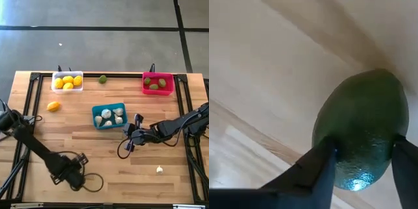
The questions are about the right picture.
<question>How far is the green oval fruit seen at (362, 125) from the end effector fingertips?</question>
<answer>About 1.5 cm</answer>
